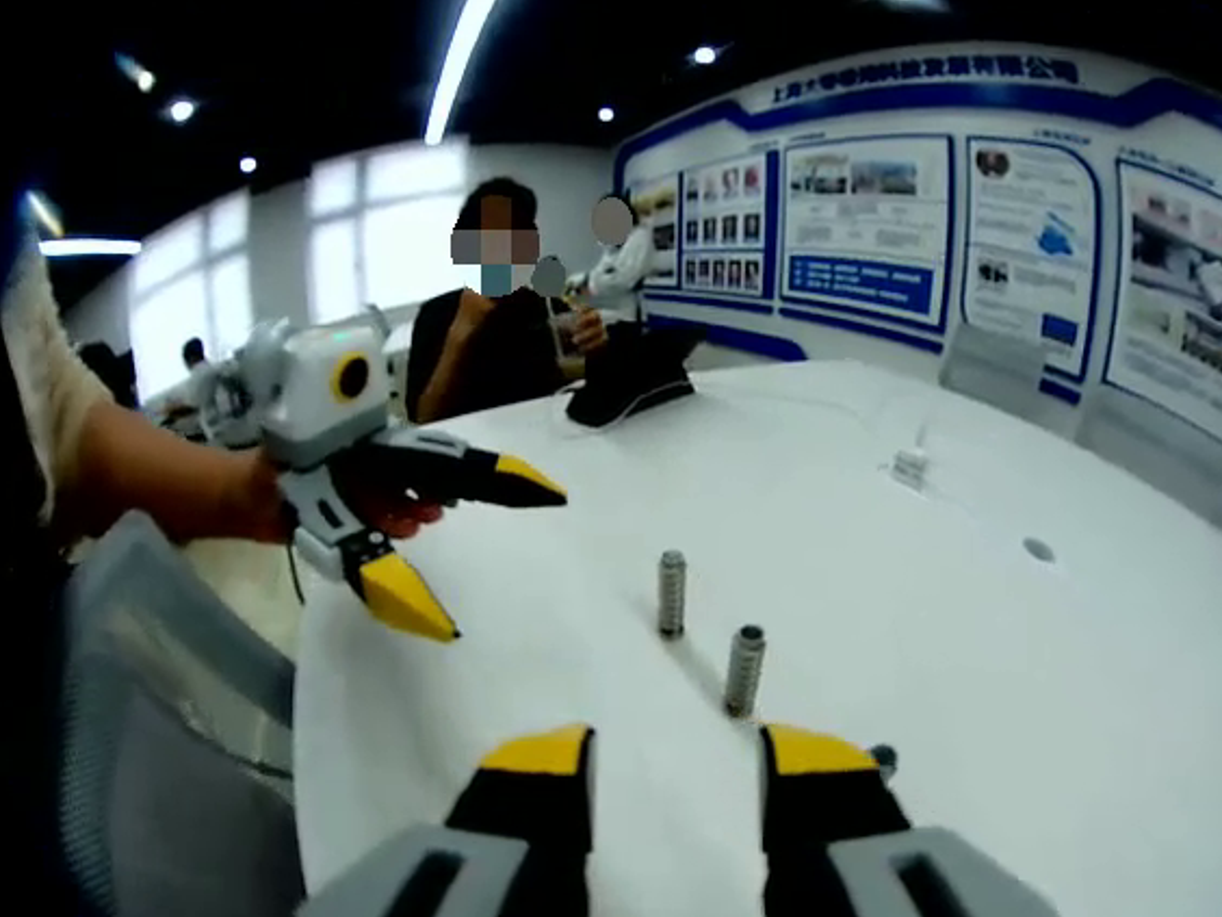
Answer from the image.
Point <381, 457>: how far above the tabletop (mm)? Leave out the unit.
121
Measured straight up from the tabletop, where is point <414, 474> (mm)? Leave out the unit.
107
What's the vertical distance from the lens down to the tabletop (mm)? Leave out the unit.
200
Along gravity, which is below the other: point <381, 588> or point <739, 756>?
point <739, 756>
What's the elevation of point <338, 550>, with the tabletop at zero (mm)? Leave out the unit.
115
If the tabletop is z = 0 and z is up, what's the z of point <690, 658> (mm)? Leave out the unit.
0
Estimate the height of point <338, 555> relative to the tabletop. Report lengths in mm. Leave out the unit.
114
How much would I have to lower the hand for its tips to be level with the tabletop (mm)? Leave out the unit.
84
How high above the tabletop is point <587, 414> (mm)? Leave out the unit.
18
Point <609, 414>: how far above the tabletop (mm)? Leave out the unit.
15
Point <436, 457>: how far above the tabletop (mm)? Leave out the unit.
114
